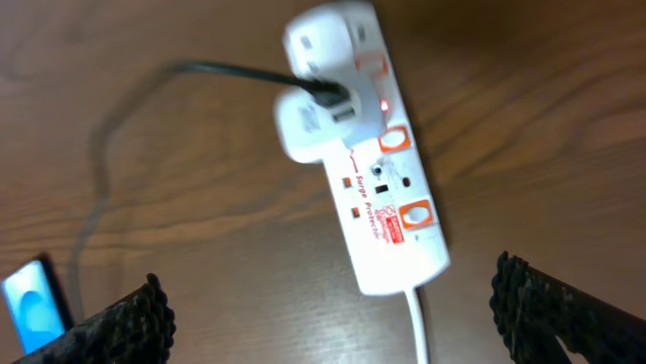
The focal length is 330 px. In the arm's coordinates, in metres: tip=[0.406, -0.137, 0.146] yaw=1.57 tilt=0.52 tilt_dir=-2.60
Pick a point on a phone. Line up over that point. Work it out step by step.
Phone: at (36, 303)
Spot straight below the gripper: (377, 234)
Gap right in the image ≈ -0.371 m
Gap up in the image ≈ -0.098 m
Image right, in the arm's axes = (cos(yaw), sin(yaw)) = (cos(1.57), sin(1.57)) = (0.001, 1.000)
Image up, in the arm's axes = (-sin(yaw), cos(yaw)) = (-1.000, 0.001)
Move = gap right × image right + gap up × image up = -0.371 × (0.001, 1.000) + (-0.098) × (-1.000, 0.001) = (0.098, -0.371) m
Goal = tip + move = (0.406, -0.137) + (0.098, -0.371) = (0.504, -0.508) m
Length of the move = √(0.098² + (-0.371)²) = 0.384 m
Already lined up (within 0.02 m)? 0.384 ≥ 0.02, so no
